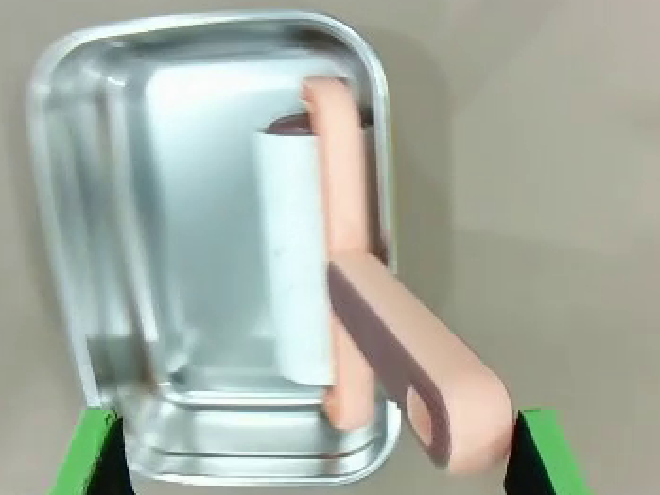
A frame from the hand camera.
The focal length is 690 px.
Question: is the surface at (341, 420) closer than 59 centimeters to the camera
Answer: Yes

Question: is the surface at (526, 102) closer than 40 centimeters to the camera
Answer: Yes

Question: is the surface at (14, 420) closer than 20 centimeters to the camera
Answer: No

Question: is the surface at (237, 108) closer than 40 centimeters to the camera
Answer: Yes

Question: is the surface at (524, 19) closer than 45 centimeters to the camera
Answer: Yes

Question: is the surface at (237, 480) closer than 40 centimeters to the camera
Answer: Yes

